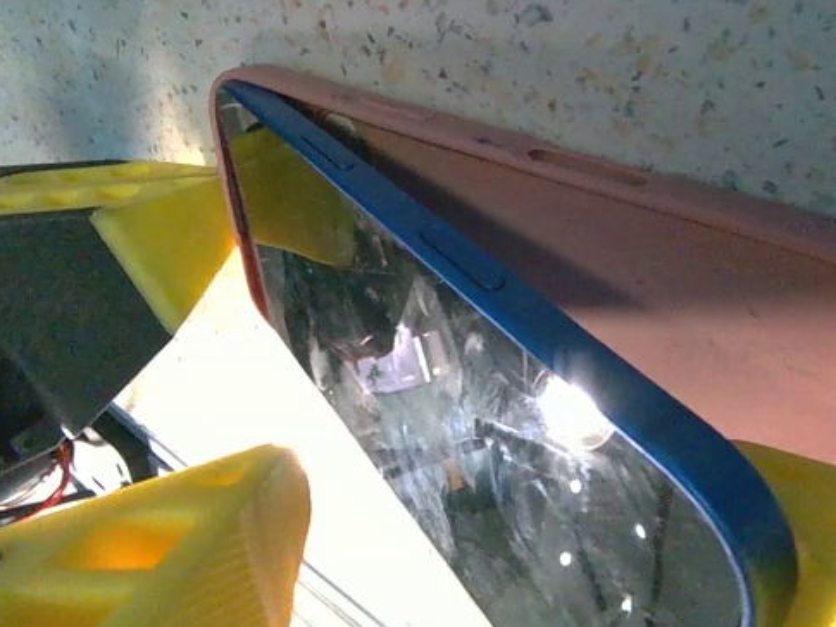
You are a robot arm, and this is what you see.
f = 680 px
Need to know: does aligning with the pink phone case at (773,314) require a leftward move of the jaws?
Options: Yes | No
No
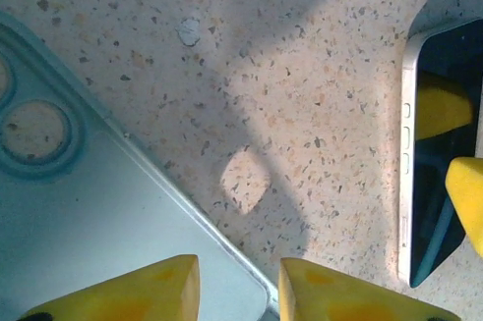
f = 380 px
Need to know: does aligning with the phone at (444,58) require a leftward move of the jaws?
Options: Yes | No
No
